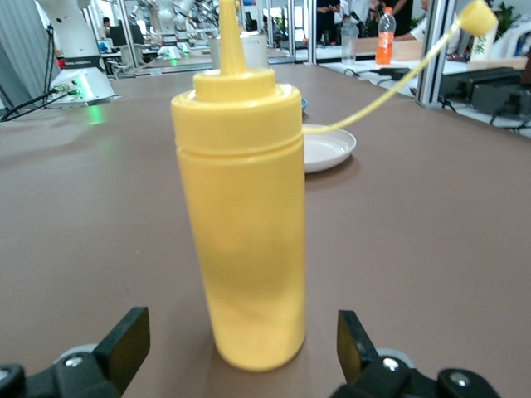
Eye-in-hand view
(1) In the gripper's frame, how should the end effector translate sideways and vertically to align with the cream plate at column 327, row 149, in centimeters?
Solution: 11.3 centimeters to the right / 10.0 centimeters up
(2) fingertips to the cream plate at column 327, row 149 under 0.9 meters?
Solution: yes
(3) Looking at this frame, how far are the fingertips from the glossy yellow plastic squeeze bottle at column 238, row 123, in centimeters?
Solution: 9.8 centimeters
